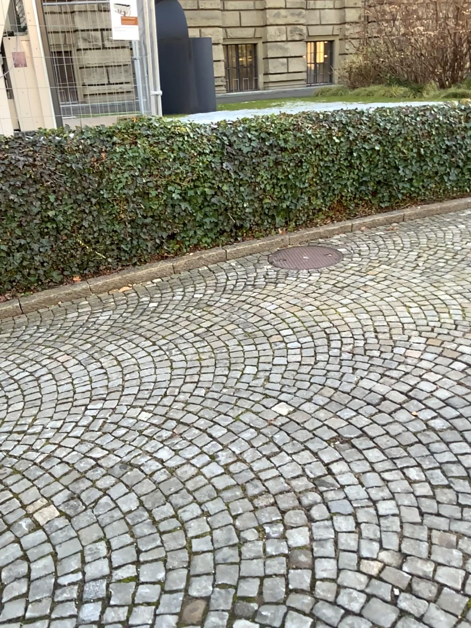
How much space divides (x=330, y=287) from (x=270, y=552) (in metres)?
2.89

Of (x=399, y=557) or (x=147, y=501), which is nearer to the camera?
(x=399, y=557)

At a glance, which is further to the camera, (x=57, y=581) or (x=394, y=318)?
(x=394, y=318)

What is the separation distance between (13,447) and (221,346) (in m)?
1.50

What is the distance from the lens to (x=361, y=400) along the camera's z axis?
3.09 m

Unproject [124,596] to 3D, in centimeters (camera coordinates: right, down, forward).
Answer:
(-40, 102, 198)

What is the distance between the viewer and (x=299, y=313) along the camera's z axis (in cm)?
426

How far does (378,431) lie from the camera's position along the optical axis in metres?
2.81

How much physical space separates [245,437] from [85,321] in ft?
7.20

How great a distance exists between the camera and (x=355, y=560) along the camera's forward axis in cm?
205

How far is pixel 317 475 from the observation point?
2.54 metres

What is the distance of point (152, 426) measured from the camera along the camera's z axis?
3.05 meters

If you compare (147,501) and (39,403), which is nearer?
(147,501)

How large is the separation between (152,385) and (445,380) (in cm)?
178

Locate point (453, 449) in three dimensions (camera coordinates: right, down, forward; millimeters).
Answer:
(1051, 654, 2634)

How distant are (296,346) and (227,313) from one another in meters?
0.83

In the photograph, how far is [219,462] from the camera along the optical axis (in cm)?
270

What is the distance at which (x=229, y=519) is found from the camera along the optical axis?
7.63ft

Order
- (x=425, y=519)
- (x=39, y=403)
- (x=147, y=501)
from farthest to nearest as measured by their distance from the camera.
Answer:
(x=39, y=403) → (x=147, y=501) → (x=425, y=519)

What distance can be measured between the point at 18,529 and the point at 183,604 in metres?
0.91

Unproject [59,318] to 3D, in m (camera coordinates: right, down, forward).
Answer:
(-1.51, 0.04, 4.66)

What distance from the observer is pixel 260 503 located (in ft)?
7.85

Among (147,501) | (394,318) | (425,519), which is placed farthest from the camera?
(394,318)
